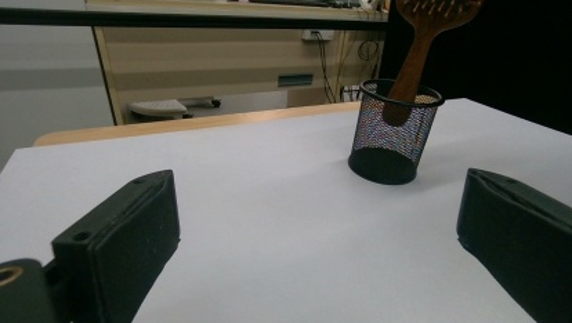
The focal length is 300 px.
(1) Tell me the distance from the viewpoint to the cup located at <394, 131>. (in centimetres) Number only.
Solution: 31
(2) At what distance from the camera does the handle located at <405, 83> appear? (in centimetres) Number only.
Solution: 33
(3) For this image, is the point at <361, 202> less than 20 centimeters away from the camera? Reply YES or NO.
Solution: NO
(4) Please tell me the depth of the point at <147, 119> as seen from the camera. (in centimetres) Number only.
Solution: 189
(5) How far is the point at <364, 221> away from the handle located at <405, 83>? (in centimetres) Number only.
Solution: 16
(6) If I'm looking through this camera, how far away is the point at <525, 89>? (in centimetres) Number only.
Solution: 104
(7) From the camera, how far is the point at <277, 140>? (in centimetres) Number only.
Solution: 42
